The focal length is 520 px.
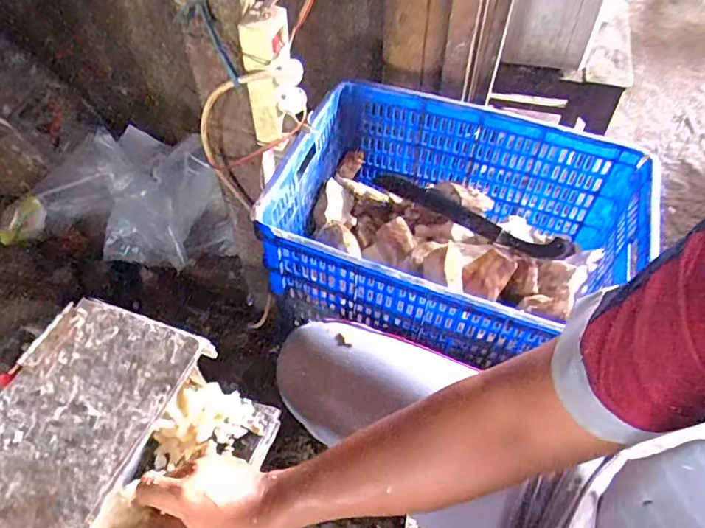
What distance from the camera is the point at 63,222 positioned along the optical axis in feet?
4.75

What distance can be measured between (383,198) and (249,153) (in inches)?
15.63

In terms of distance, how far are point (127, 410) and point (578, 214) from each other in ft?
2.95

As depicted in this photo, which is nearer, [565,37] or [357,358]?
[357,358]

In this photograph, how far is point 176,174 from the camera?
1.35m

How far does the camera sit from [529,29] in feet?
3.89

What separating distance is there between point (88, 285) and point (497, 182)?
1.09 m

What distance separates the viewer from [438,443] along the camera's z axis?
43.8 cm

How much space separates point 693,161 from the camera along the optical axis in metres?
1.66

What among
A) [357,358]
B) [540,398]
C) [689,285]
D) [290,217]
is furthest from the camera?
[290,217]

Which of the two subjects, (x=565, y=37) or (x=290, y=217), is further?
(x=565, y=37)

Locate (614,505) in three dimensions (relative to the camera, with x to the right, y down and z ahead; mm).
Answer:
(181, 166, 355)

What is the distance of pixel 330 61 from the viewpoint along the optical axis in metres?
1.26

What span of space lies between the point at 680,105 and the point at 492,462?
1.86 metres

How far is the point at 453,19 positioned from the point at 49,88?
1260 millimetres

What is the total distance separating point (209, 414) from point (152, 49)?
4.036 feet

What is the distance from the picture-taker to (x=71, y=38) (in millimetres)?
1469

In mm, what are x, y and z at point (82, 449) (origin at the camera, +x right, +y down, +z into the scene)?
(-242, 166, 461)

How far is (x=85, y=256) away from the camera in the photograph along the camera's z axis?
56.41 inches

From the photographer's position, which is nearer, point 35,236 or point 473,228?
point 473,228

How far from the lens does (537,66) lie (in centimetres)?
120.3

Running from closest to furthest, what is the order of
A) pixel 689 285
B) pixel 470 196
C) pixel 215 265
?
pixel 689 285, pixel 470 196, pixel 215 265

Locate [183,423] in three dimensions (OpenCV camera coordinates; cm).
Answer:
(-20.4, 19.3, 62.3)
